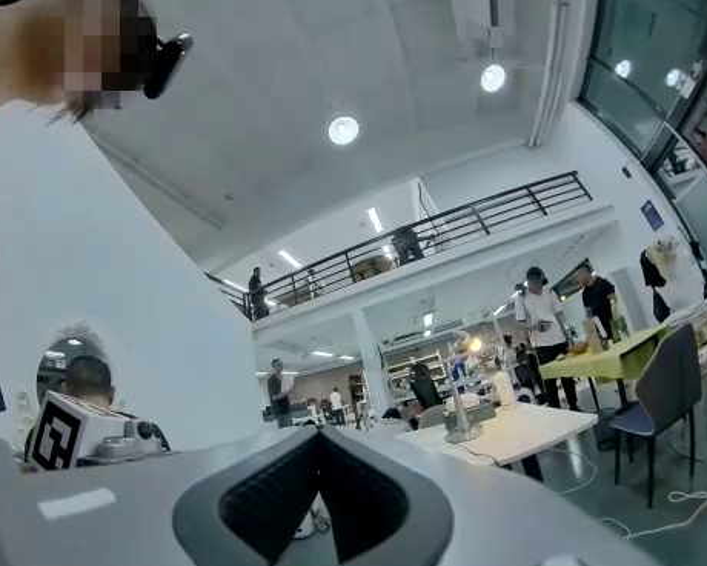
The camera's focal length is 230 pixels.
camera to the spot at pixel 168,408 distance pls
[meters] 1.152
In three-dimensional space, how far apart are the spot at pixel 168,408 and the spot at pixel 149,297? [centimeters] 82.9
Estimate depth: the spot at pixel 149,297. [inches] 53.5
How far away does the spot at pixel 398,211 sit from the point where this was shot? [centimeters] 657.3
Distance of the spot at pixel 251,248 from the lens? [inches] 217.7
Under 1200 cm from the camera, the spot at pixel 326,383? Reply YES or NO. YES
